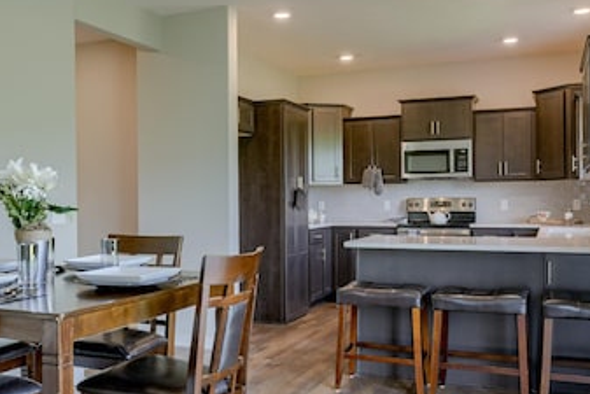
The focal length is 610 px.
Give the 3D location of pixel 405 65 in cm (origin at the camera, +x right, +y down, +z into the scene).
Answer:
(129, -154, 727)

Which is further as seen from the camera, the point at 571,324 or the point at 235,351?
the point at 571,324

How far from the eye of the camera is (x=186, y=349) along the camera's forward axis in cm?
481

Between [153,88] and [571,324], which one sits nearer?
[571,324]

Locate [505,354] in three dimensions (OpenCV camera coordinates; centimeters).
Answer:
(133, 100, 390)

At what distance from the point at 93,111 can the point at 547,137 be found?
15.1ft

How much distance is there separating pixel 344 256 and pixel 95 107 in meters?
3.25

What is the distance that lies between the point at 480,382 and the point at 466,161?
3.29 meters

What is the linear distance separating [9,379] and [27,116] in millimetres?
2252

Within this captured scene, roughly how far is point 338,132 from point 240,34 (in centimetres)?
176

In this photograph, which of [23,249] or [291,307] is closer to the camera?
[23,249]

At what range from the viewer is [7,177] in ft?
6.71

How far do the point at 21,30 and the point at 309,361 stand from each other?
9.72ft

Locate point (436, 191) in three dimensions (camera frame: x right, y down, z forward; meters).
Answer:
(1.66, -0.06, 7.26)

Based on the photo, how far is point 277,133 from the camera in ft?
19.2

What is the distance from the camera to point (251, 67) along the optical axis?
6.59m

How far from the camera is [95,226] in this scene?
19.3 feet

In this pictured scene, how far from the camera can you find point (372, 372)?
414 cm

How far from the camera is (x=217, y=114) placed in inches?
193

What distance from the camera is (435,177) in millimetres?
6871

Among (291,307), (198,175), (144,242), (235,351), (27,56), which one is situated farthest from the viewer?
(291,307)

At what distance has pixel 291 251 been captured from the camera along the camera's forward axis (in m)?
5.97

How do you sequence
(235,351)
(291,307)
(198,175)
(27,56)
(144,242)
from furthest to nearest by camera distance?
(291,307) > (198,175) > (27,56) > (144,242) > (235,351)
